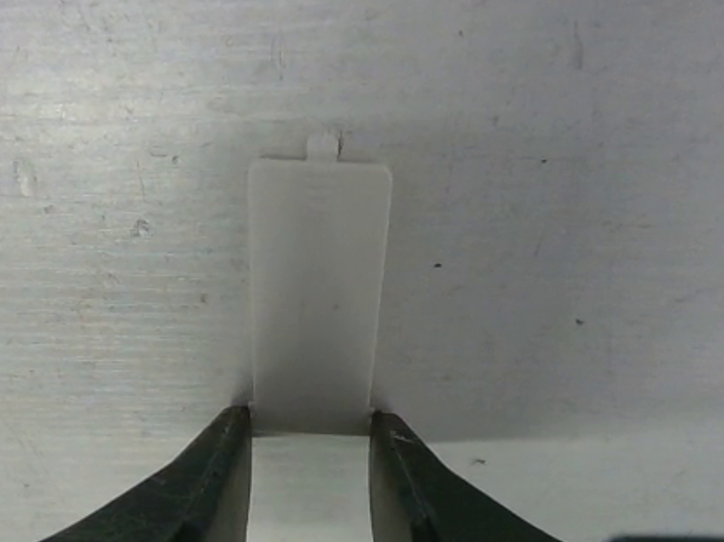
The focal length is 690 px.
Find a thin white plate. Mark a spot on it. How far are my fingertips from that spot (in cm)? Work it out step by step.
Where the fingertips would meet: at (309, 424), depth ≈ 14.9 cm
Thin white plate: at (322, 289), depth ≈ 12.8 cm
Forward = object depth - fingertip depth = 12.8 - 14.9 = -2.1 cm
Right of the fingertips ≈ 0.3 cm
Down from the fingertips ≈ -2.8 cm
Straight-line distance = √(forward² + right² + down²) = √((-2.1)² + 0.3² + (-2.8)²) = 3.5 cm
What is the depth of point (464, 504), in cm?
9.0
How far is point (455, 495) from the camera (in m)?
0.09
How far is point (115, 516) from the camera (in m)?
0.09
